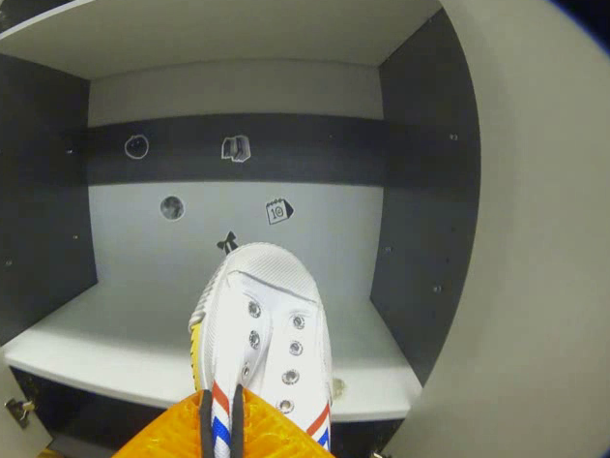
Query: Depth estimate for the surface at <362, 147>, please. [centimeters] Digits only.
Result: 47.7
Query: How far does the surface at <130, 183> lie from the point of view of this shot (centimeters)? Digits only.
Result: 45.4
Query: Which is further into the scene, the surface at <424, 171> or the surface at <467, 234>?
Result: surface at <424, 171>
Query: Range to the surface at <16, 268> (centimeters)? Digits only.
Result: 25.4
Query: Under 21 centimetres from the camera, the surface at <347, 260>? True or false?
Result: False
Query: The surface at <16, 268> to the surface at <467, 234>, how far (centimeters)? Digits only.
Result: 48.8
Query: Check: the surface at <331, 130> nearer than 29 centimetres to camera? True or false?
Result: False
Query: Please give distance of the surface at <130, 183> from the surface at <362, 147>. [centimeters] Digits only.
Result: 38.5
